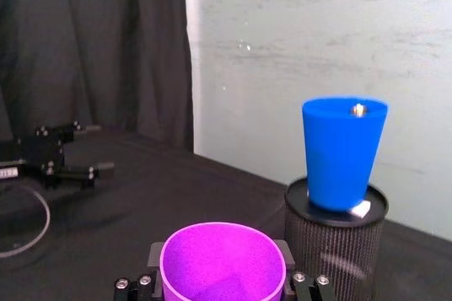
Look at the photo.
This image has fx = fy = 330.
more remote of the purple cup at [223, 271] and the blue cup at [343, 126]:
The blue cup
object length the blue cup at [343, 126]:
96 mm
